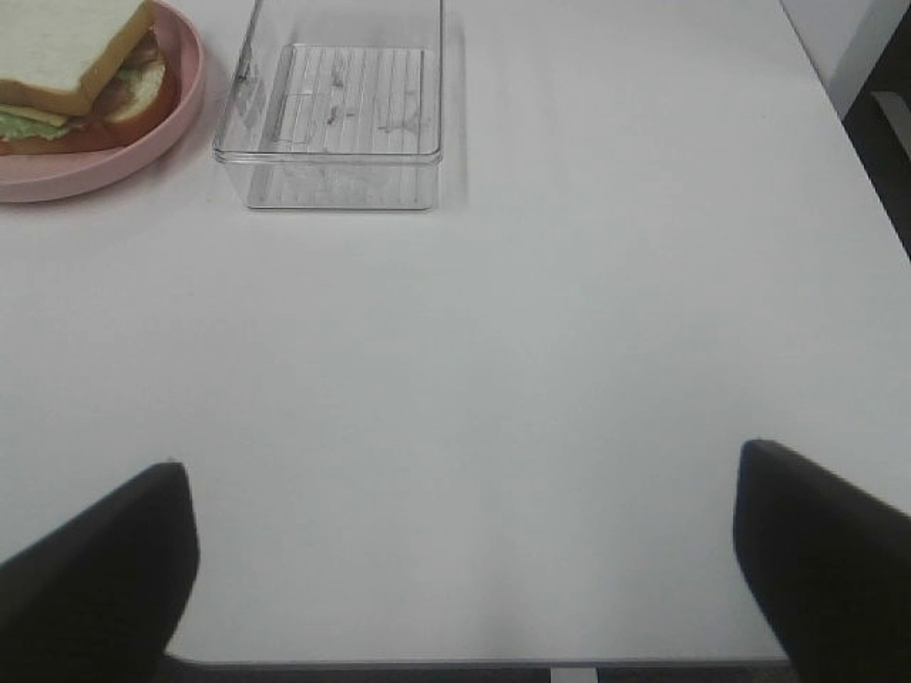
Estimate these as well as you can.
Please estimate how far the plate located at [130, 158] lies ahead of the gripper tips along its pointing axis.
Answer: That'd be 352 mm.
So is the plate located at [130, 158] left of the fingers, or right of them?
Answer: left
